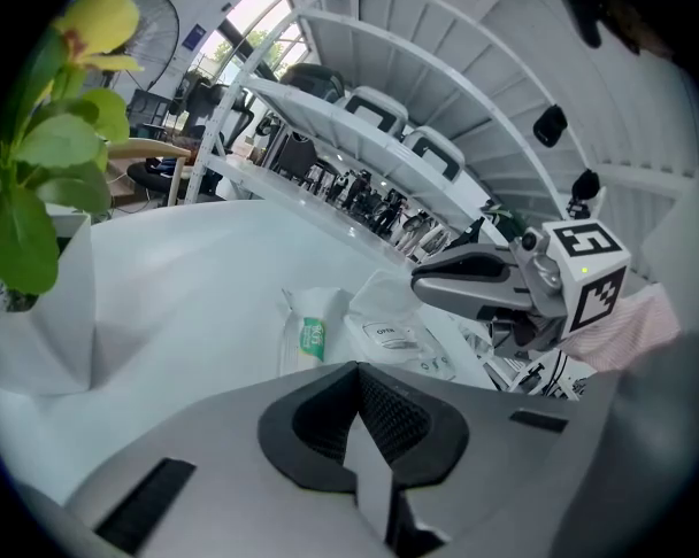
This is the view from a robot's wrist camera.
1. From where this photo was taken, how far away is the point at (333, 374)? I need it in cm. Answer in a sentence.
The distance between the lens and the point at (333, 374) is 9.0cm.
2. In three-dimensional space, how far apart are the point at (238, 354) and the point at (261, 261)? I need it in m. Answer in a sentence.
The direct distance between the point at (238, 354) and the point at (261, 261) works out to 0.138m.
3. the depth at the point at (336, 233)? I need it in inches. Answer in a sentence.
The point at (336, 233) has a depth from the camera of 26.0in.
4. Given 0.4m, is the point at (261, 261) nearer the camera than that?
Yes.
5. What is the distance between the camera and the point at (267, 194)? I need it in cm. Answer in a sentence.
The distance between the lens and the point at (267, 194) is 59.5cm.
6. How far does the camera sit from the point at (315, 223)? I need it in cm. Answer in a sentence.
Along the camera's viewing axis, the point at (315, 223) is 64.3cm out.
